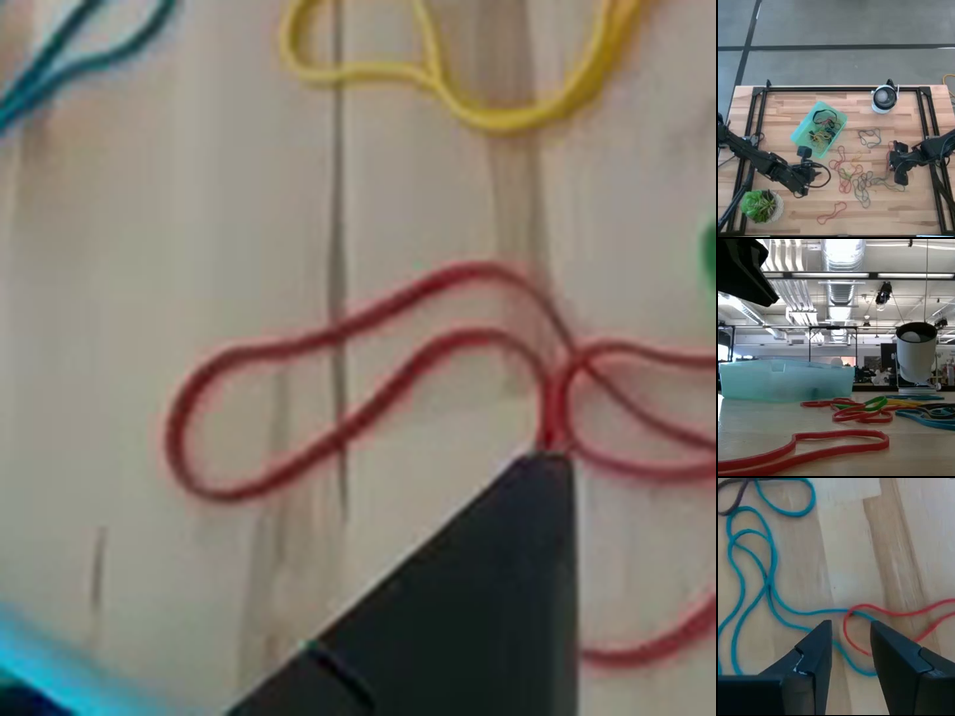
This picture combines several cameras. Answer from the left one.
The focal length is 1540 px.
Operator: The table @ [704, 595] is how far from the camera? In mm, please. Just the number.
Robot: 241
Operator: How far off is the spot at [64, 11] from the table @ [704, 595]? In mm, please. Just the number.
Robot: 224
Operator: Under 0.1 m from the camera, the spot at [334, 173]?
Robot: no
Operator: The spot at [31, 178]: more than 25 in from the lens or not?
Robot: no
